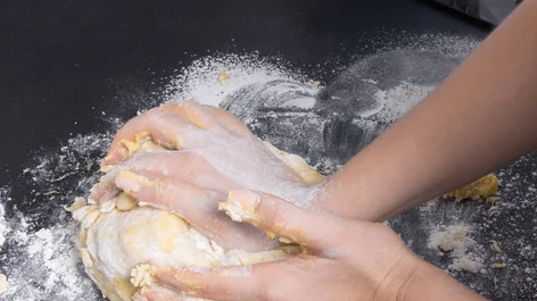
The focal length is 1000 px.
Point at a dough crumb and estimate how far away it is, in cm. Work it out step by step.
Position in the image: (477, 189)
Edges: (446, 197), (497, 183)
Apparent size = √((497 − 446)² + (197 − 183)²) = 53 px
Actual size ≈ 3.5 cm
Distance = focal length × actual size / apparent size = 1000 × 3.5 / 53 = 66.0 cm
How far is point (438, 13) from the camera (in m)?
0.802
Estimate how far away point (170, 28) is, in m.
0.774
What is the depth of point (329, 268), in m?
0.521
